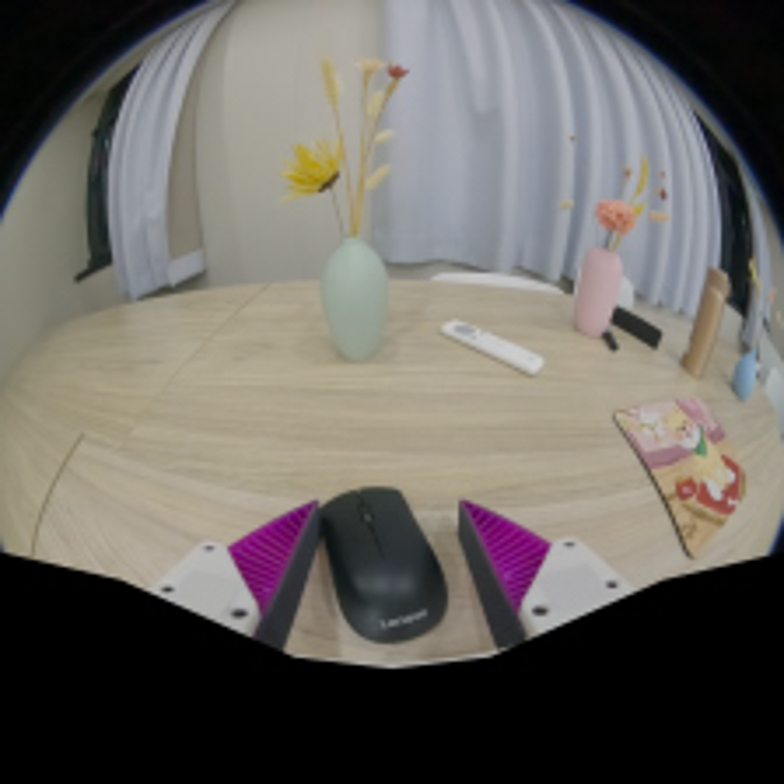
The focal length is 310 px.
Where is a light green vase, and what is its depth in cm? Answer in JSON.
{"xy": [355, 285], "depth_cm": 28.2}
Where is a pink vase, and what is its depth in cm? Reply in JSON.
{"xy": [603, 271], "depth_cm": 35.1}
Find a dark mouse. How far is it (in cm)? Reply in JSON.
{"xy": [390, 586], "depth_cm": 11.0}
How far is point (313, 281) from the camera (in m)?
0.598
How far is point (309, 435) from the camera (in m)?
0.256
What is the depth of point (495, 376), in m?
0.330
